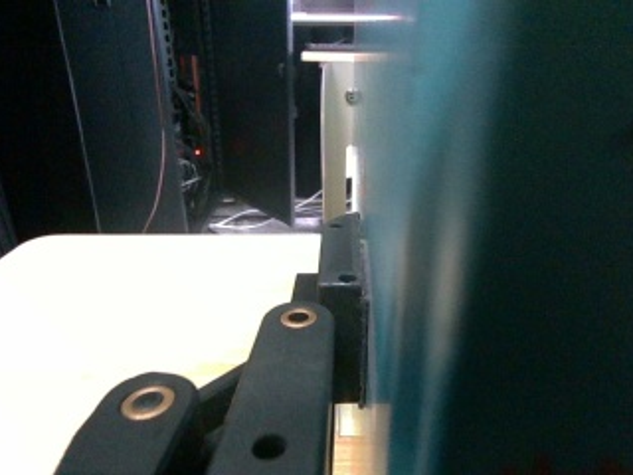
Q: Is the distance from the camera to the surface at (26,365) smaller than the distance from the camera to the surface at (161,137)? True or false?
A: True
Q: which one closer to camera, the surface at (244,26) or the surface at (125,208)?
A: surface at (125,208)
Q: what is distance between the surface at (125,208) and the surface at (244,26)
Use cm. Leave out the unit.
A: 81
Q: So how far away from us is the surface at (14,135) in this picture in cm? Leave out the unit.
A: 122
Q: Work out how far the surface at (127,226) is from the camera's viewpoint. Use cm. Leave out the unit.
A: 142
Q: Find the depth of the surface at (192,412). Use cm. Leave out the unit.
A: 6
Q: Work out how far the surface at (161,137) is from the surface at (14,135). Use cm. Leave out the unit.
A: 37
